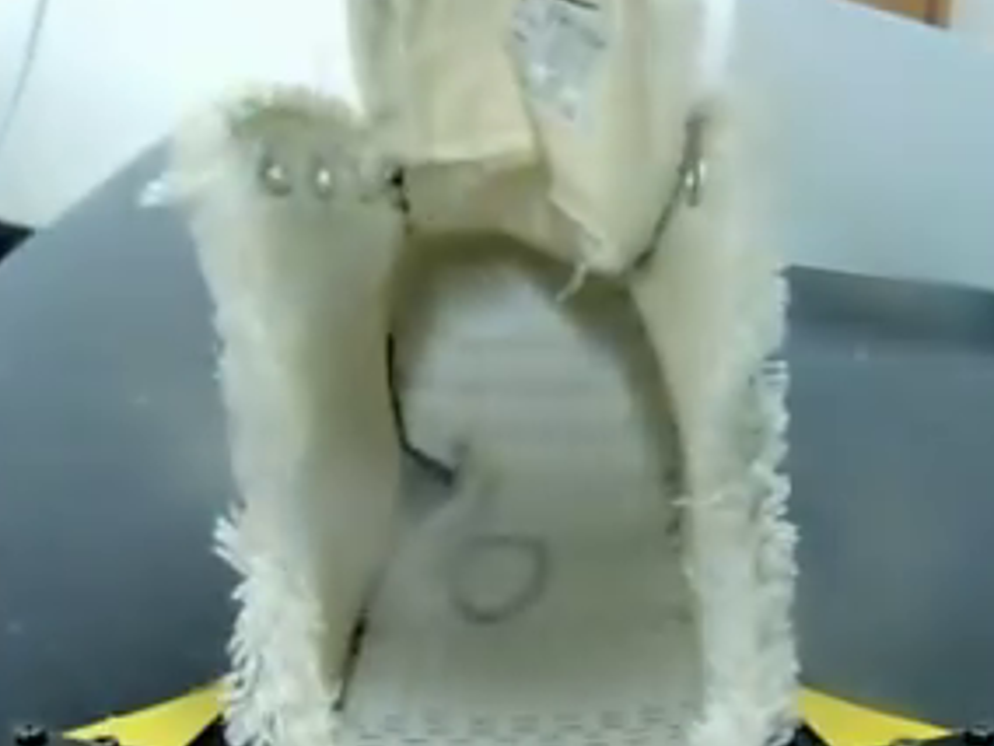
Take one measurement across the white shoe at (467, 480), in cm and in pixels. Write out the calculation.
Real size ≈ 7.1 cm
Endpoints: (238, 508), (781, 444)
Size in pixels = √((781 − 238)² + (508 − 444)²) = 547 px
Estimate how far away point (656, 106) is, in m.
0.13
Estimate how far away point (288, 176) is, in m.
0.12
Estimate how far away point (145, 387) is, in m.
0.22
